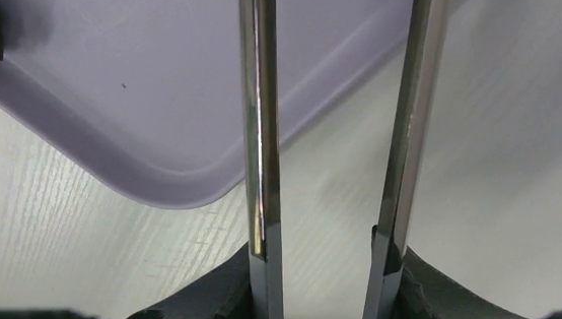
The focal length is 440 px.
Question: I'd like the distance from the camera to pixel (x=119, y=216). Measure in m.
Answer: 0.204 metres.

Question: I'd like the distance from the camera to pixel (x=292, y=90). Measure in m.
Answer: 0.147 metres.

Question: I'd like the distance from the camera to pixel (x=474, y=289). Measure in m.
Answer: 0.180 metres.

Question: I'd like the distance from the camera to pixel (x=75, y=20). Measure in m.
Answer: 0.152 metres.

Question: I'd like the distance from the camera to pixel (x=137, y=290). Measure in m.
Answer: 0.232 metres.

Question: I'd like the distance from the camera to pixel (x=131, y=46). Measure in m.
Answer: 0.152 metres.

